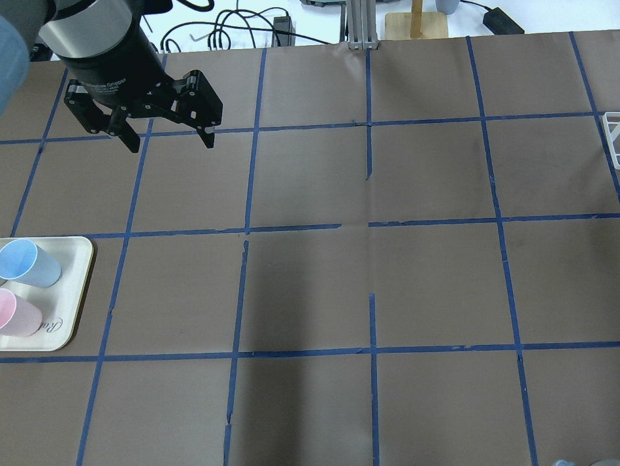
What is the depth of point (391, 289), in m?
0.831
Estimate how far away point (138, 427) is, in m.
0.754
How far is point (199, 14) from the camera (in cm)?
126.0
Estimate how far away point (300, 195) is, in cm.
91.9
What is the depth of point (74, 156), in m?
0.993
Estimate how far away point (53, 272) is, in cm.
85.7
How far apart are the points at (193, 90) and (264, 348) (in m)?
0.483
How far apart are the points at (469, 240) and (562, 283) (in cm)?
17.8
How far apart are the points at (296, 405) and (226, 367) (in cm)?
14.1
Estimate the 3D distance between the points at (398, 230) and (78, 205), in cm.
66.1
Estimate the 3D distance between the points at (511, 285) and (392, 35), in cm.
71.6
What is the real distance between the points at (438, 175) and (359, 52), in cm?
36.4
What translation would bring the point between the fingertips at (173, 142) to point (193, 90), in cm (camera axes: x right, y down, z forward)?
6.0, -3.3, -9.7
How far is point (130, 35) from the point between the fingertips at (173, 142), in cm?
17.1
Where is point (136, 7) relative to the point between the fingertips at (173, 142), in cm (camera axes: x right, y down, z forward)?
2.5, -9.3, -14.4
